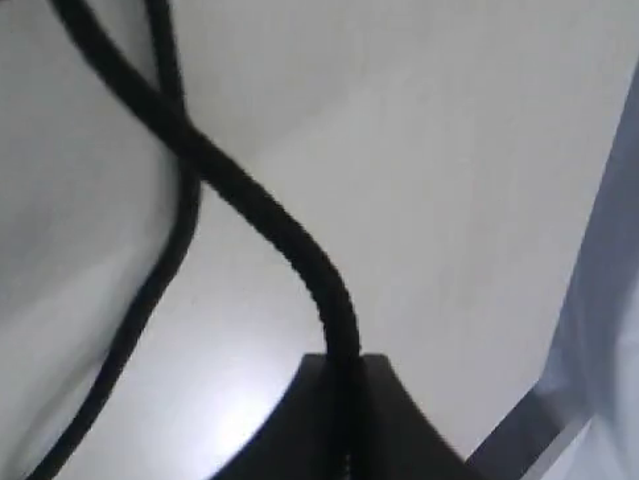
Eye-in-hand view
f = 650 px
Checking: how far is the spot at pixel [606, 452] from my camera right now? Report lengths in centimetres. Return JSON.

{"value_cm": 85.1}

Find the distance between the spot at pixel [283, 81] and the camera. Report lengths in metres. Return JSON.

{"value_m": 0.226}

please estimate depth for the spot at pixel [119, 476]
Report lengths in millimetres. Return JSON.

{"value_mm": 265}

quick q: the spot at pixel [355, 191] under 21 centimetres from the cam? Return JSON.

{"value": false}

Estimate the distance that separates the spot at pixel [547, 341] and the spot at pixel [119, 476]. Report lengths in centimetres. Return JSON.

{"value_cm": 52.4}

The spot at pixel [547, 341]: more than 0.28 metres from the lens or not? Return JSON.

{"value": true}

